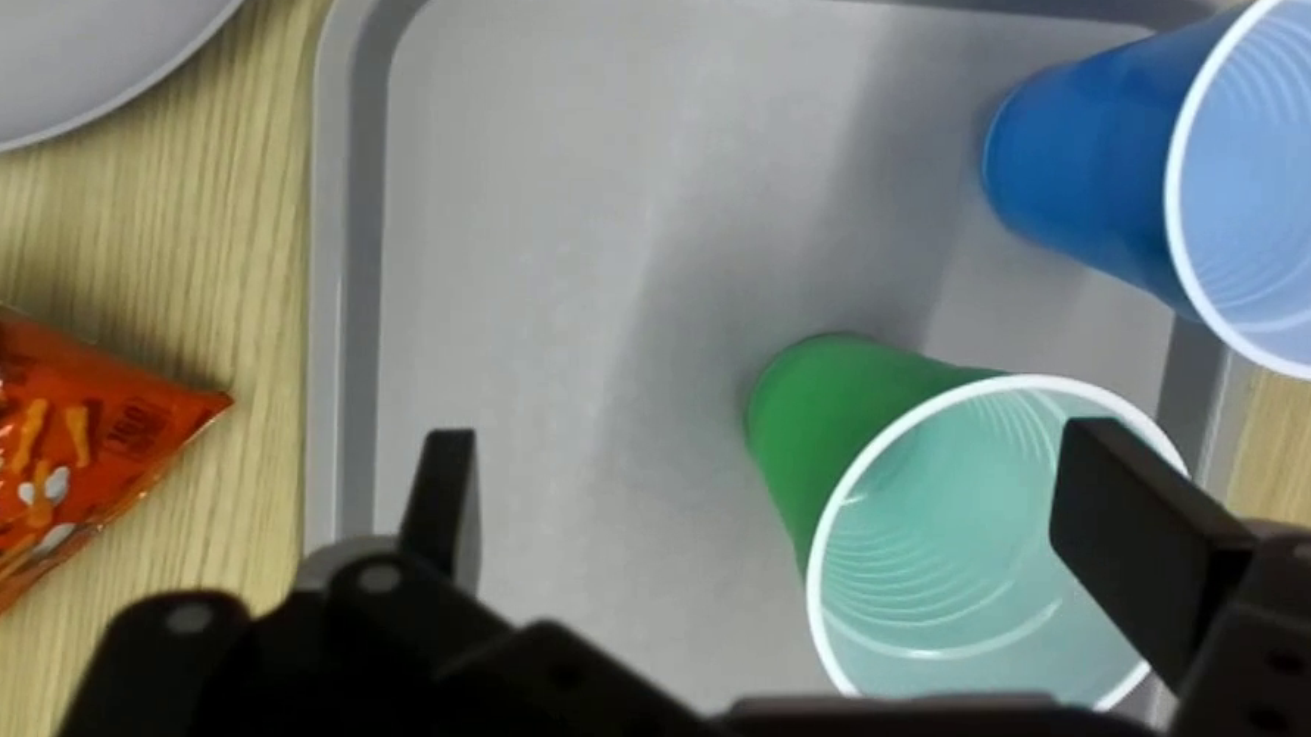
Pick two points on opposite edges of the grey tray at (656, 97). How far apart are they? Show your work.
True size ~ 28.4 cm
Opposite edges: (311, 292), (1173, 318)
Apparent size = sqrt((1173 - 311)**2 + (318 - 292)**2) = 862 px
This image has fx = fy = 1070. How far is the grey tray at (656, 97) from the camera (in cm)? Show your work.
Depth = focal length * true size / apparent size = 1070 * 28.4 / 862 = 35.3 cm
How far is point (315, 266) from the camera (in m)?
0.32
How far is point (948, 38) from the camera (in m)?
0.33
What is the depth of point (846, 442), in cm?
25.2
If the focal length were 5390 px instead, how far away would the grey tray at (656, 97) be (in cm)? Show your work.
Depth = focal length * true size / apparent size = 5390 * 28.4 / 862 = 177.6 cm
